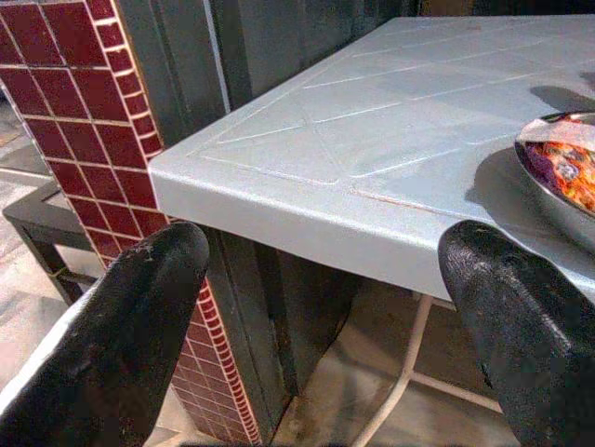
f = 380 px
For the point at (159, 232) and the point at (336, 212), which is farther from the camera? Reply in plain English.
Of the point at (159, 232) and the point at (336, 212), the more distant from the viewpoint is the point at (336, 212).
How much distance separates the camera from the point at (344, 38)? Reply in plain English.
From where the picture was taken, the point at (344, 38) is about 650 mm away.
What margin of depth does the point at (17, 209) have over the point at (480, 281)? Reply in plain English.
The range offset of the point at (17, 209) beyond the point at (480, 281) is 786 mm.
